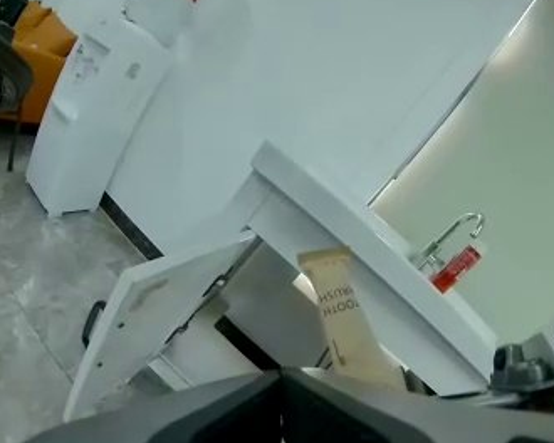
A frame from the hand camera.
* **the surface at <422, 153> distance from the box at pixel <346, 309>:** 97.0 cm
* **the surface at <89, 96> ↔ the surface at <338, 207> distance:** 99.0 cm
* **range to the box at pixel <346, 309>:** 18.4 cm
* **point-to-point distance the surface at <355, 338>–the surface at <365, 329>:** 1.0 cm
